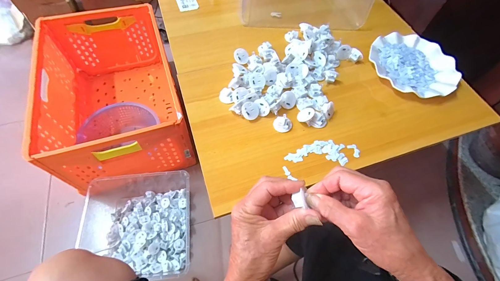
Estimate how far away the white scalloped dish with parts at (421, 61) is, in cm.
52.0
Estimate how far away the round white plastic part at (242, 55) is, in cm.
50.4
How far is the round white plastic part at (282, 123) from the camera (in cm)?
43.1
